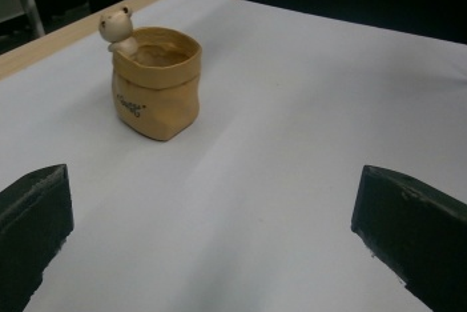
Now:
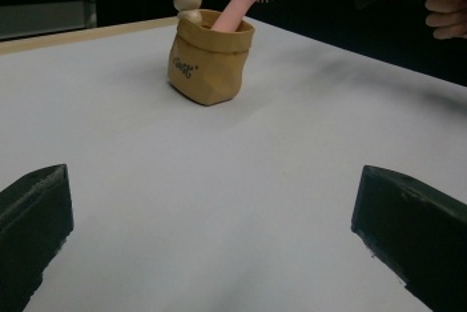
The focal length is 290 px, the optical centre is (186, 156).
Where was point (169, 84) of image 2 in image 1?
[120, 119]
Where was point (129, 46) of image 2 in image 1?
[68, 69]
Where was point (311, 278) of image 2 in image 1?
out of view
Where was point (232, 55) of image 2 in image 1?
[181, 86]
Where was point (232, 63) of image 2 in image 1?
[183, 94]
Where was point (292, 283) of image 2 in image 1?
out of view
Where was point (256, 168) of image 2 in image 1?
[229, 219]
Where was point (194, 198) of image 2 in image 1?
[167, 283]
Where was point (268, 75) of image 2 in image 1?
[227, 74]
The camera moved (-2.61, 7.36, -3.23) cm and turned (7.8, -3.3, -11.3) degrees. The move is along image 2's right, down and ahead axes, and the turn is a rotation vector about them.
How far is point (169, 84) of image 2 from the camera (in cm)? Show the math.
In image 1: (120, 119)
Lens distortion: small
Corrected for the turn = (120, 119) rotated by (-7.8, 3.3, 11.3) degrees = (142, 148)
Shift in y = 148 - 84 = 64 px
Pixels from centre = 148 - 156 = -8 px
Depth = (focal length * move down - pixels from centre * move ahead) / shift = (290 * 7.36 - (-8) * (-3.23)) / 64 = (2134.4 - 25.84) / 64 = 2108.56 / 64 = 32.9 cm
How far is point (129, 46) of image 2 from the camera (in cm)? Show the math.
In image 1: (68, 69)
Lens distortion: small
Corrected for the turn = (68, 69) rotated by (-7.8, 3.3, 11.3) degrees = (105, 93)
Shift in y = 93 - 46 = 47 px
Pixels from centre = 93 - 156 = -63 px
Depth = (focal length * move down - pixels from centre * move ahead) / shift = (290 * 7.36 - (-63) * (-3.23)) / 47 = (2134.4 - 203.49) / 47 = 1930.91 / 47 = 41.1 cm
